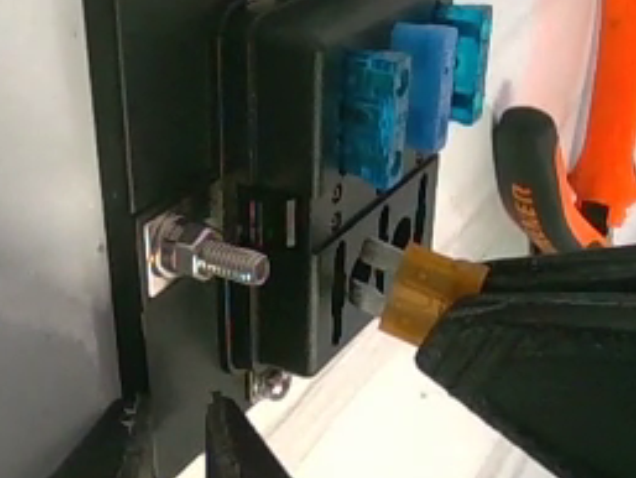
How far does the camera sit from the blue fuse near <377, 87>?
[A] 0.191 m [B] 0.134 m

[B]

